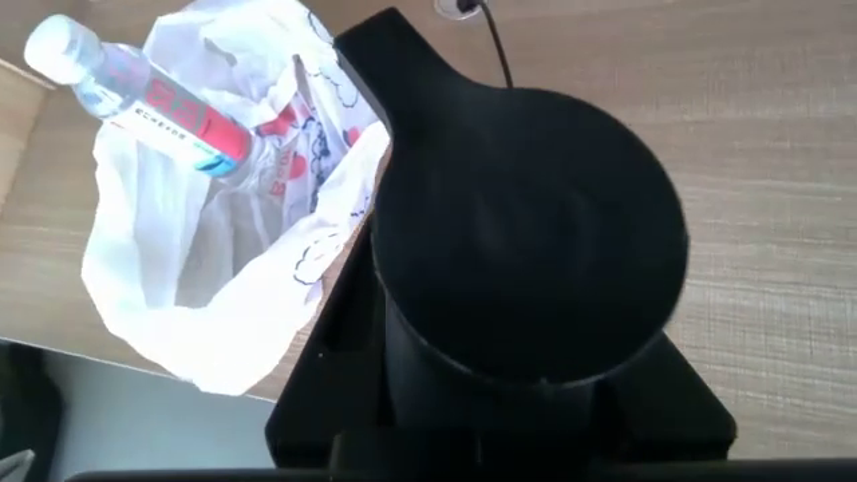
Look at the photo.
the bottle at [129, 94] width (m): 0.050
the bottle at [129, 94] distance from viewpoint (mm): 299
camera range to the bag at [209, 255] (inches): 17.0
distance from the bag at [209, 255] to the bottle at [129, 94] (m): 0.177
